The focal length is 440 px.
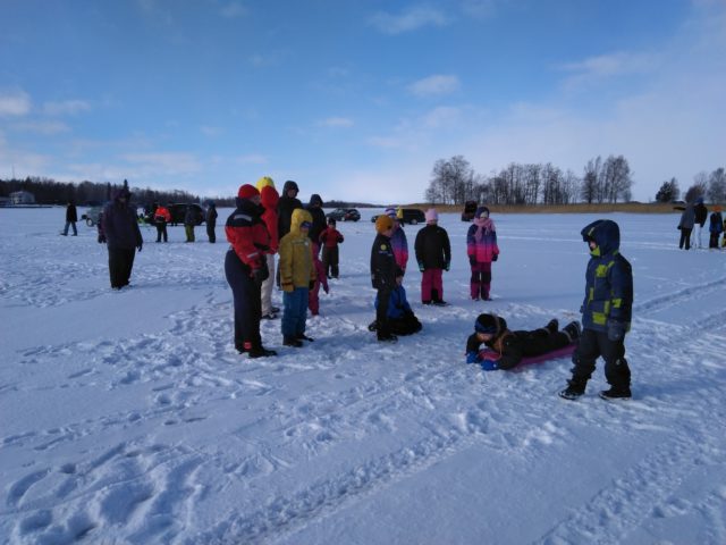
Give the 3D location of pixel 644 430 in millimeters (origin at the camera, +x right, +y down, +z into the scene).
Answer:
(2155, 1210, 3398)

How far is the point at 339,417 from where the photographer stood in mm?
3584

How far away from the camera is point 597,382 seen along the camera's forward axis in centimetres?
426

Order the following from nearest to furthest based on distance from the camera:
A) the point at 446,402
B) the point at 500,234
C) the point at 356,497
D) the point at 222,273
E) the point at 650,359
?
the point at 356,497 < the point at 446,402 < the point at 650,359 < the point at 222,273 < the point at 500,234

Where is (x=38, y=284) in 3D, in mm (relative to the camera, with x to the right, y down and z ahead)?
(-6625, 243, 9062)

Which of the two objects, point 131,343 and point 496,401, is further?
point 131,343

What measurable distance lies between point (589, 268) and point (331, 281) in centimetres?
657

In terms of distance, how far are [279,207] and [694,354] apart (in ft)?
18.3

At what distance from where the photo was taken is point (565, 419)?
356 centimetres

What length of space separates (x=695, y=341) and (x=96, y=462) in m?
6.50

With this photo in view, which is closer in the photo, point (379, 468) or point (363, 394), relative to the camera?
point (379, 468)

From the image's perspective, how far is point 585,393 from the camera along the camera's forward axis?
403 centimetres

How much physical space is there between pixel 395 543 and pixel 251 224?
3.42 m

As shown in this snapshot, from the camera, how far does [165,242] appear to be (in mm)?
19328

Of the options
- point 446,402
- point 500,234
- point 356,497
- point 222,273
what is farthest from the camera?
point 500,234

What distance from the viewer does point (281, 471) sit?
9.39 feet

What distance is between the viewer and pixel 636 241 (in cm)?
1922

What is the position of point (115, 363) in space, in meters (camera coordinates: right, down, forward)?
(-2.61, 0.96, 4.69)

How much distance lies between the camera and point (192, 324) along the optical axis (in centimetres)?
624

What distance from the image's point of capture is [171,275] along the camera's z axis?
10.5 m

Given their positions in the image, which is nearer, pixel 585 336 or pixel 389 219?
pixel 585 336

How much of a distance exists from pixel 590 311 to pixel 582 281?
21.6ft

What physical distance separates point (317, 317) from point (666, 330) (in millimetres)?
4847
